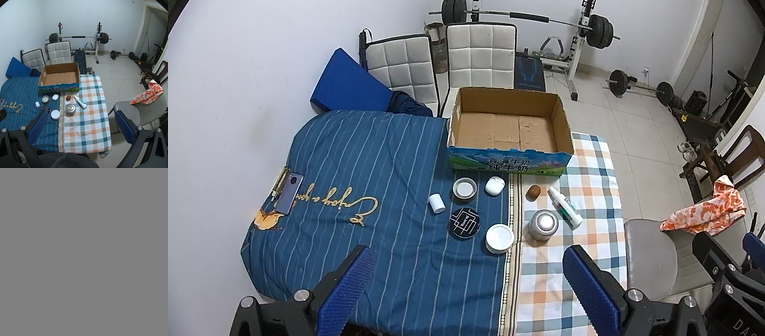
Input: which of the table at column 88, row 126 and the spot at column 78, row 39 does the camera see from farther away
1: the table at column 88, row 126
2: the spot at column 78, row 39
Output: 2
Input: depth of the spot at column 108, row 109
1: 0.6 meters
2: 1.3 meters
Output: 2
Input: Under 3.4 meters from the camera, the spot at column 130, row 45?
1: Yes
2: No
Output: 1
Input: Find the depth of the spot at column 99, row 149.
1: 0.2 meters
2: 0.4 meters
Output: 2
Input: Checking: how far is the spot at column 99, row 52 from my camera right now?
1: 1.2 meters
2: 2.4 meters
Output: 2
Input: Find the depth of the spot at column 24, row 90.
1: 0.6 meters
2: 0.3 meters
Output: 1
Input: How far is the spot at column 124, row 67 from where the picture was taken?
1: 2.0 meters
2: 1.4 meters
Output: 1
